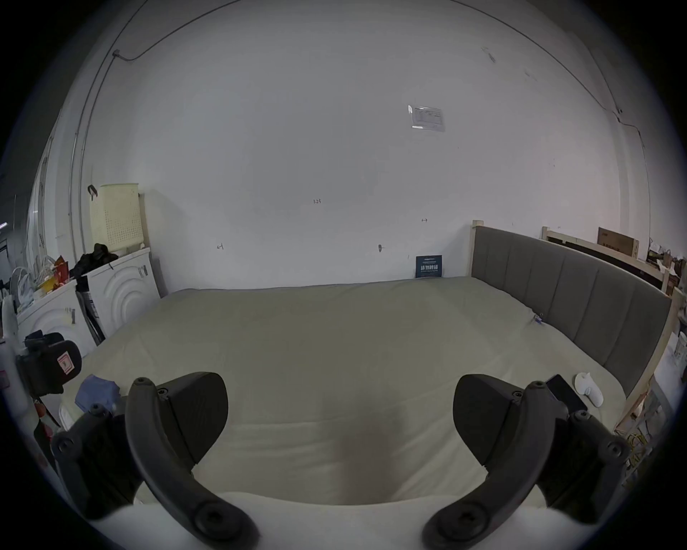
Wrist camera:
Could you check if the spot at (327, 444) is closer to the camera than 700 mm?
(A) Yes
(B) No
(A) Yes
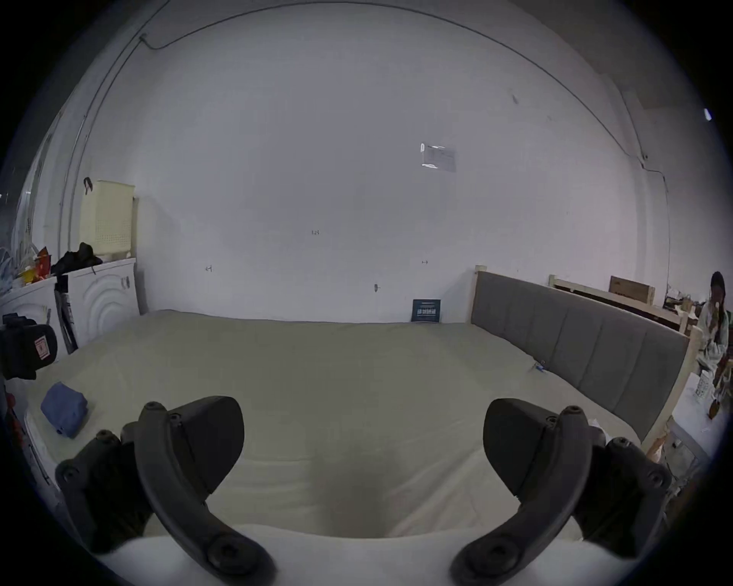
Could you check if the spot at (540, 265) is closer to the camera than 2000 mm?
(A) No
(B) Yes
(B) Yes
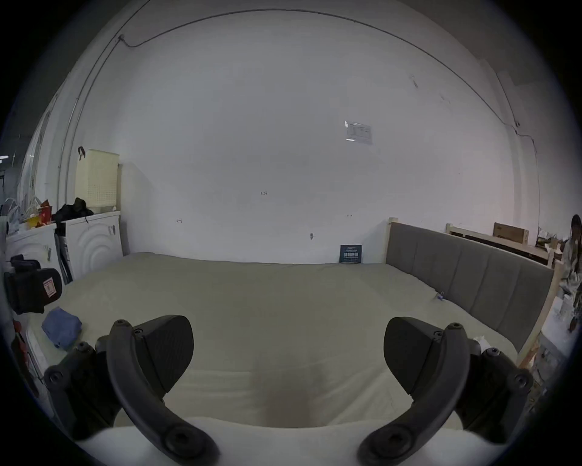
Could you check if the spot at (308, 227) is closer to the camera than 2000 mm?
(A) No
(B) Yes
(B) Yes
